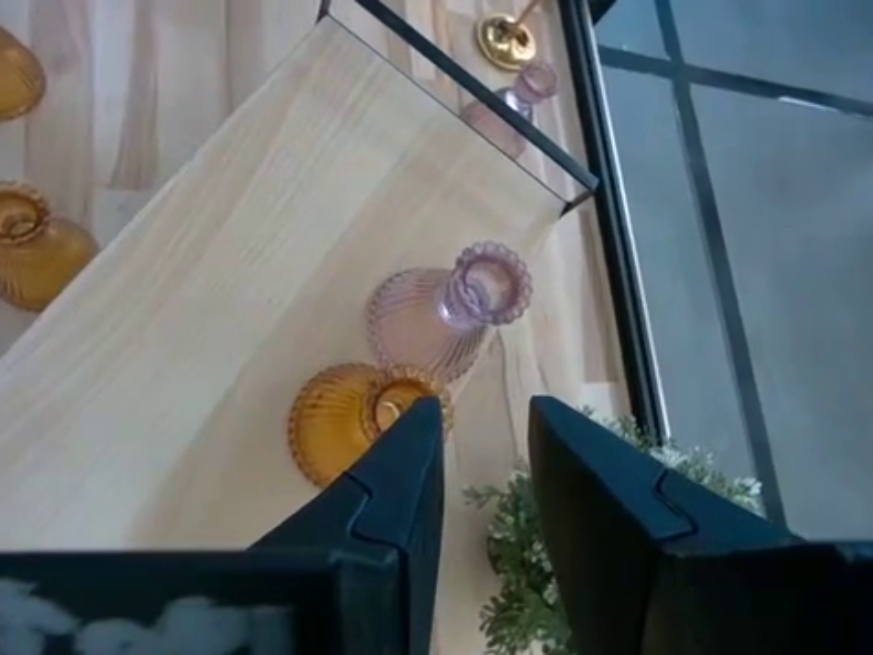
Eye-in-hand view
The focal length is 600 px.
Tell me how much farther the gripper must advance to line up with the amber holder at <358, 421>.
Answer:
About 15.0 centimetres, forward only.
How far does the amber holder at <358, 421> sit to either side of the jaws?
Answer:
5.0 centimetres left, roughly.
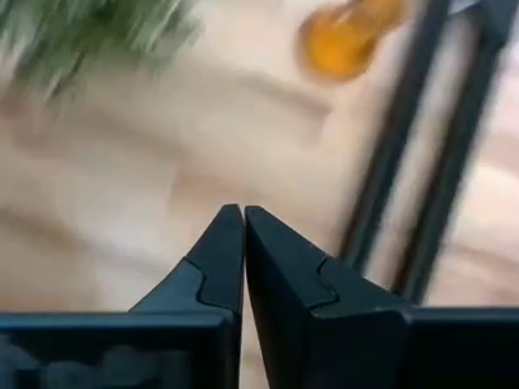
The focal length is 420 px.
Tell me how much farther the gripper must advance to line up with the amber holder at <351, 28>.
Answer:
About 27.1 centimetres, forward only.
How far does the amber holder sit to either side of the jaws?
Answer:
10.7 centimetres right, roughly.
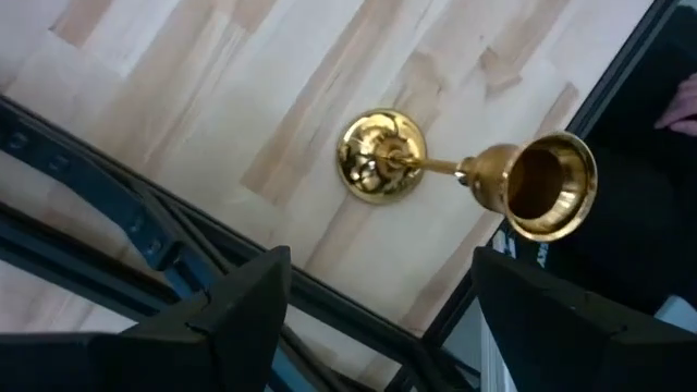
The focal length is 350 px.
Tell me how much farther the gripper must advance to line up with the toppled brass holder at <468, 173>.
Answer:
About 2.8 centimetres, forward only.
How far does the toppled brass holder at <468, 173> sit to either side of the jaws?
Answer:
3.3 centimetres right, roughly.
